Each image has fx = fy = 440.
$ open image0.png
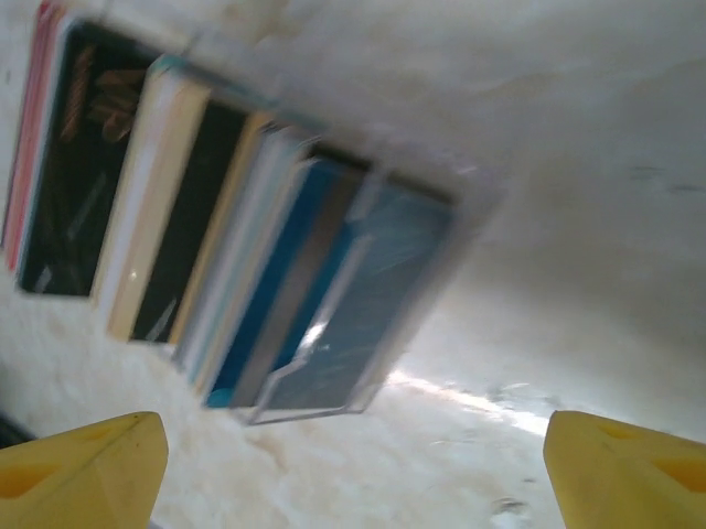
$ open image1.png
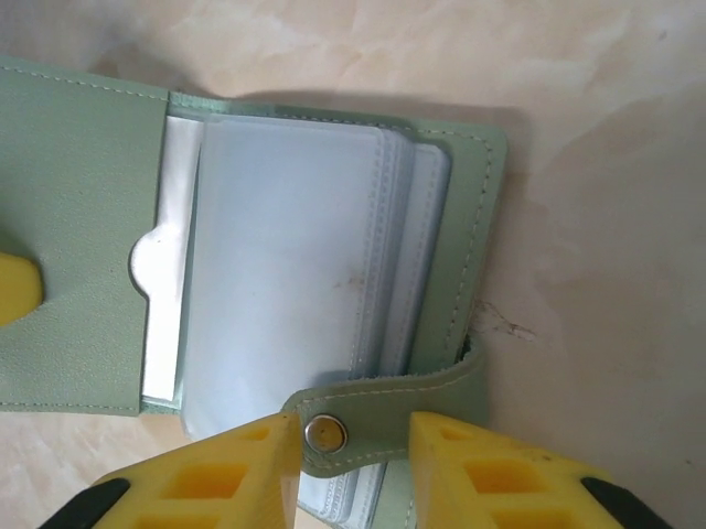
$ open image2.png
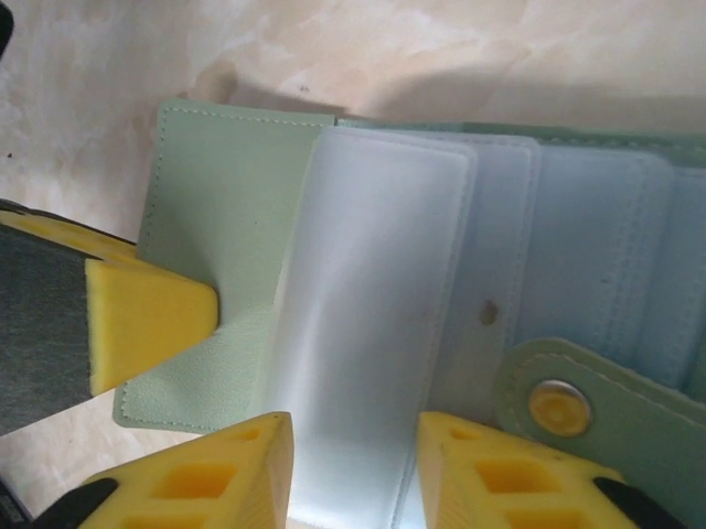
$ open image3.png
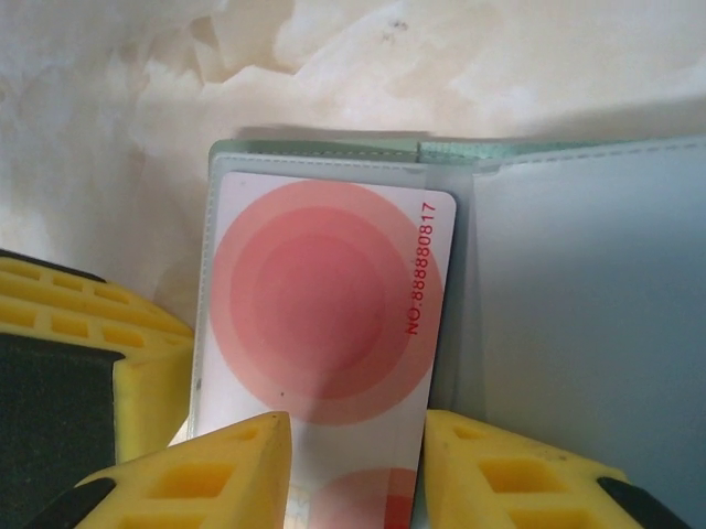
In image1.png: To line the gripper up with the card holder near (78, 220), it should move 0.082 metres to the left and 0.030 metres up.
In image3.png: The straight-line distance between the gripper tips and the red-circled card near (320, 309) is 0.028 metres.
